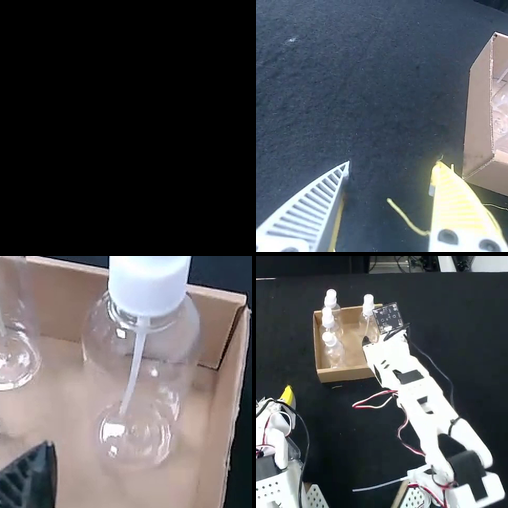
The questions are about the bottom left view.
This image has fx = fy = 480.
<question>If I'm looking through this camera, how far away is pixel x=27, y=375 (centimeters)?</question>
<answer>23.9</answer>
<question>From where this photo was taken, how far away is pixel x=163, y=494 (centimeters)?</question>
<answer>21.4</answer>
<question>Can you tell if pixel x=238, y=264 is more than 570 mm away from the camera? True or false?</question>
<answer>false</answer>
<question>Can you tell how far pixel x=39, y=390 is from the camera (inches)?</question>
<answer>9.5</answer>
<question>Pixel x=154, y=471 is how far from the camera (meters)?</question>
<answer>0.219</answer>
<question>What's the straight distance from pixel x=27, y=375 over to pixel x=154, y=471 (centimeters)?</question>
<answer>8.0</answer>
